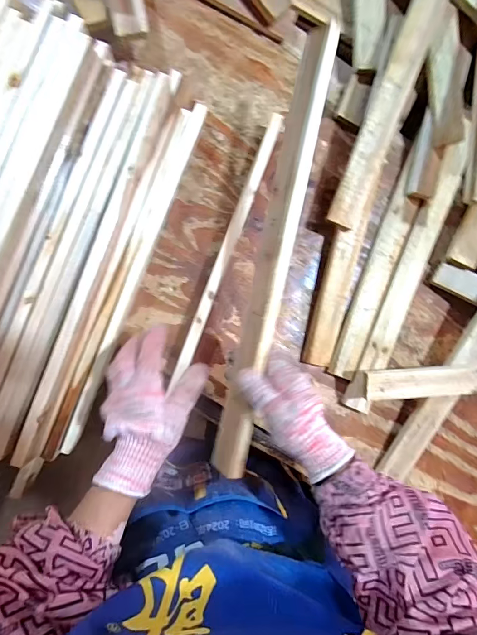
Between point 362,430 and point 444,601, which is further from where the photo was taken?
point 362,430

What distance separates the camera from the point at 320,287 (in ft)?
1.77

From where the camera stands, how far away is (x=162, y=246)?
1.728ft

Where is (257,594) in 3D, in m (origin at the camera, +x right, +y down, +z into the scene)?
(0.016, 0.230, 0.301)

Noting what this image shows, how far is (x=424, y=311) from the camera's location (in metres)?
0.57

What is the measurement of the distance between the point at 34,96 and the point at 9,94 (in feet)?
0.09

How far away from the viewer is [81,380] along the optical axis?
1.566 ft

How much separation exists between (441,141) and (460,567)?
20.57 inches

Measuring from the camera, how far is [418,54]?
474 millimetres

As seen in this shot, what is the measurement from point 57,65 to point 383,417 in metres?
0.65

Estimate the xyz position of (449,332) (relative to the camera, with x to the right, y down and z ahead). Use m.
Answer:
(0.336, 0.024, 0.579)

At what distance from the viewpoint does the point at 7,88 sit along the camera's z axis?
425mm

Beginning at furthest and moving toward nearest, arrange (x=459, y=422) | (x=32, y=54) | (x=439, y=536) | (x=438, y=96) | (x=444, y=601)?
(x=459, y=422)
(x=438, y=96)
(x=32, y=54)
(x=439, y=536)
(x=444, y=601)

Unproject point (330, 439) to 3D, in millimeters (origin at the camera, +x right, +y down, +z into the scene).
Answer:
(95, 126, 375)

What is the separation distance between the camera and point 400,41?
0.48 m

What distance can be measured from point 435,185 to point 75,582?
2.083 feet

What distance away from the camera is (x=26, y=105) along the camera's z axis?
1.405 feet

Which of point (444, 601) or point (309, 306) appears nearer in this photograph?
point (444, 601)

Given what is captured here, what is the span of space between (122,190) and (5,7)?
245 mm

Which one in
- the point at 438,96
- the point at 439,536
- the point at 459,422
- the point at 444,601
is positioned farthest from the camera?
the point at 459,422

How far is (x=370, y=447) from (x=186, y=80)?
0.61 meters

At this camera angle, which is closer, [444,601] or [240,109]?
[444,601]

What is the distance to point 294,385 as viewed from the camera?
386mm
